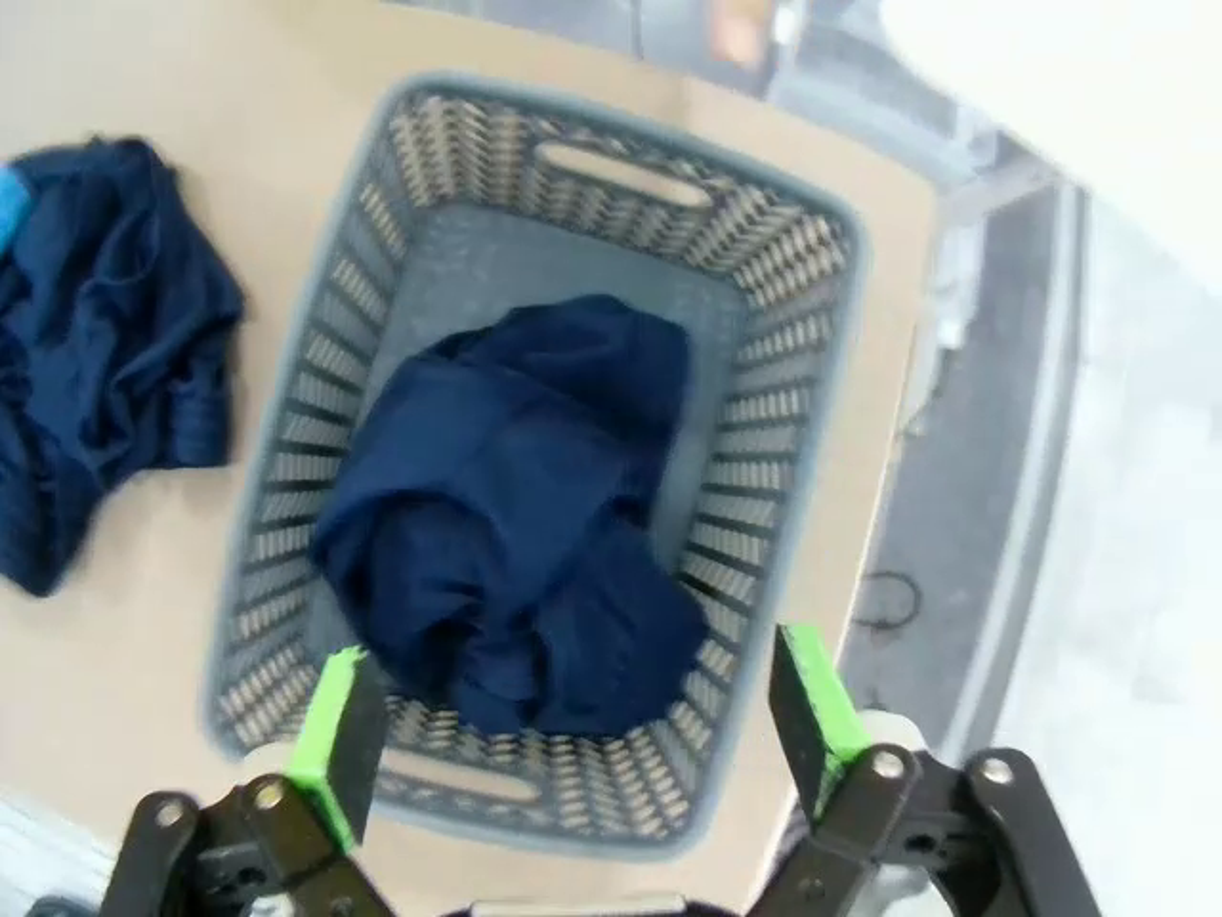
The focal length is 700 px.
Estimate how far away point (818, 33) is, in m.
1.328
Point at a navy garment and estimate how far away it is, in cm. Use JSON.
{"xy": [482, 549], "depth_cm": 24.4}
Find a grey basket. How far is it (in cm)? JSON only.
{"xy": [464, 224], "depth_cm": 37.5}
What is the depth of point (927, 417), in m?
1.392
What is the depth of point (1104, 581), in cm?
117.9
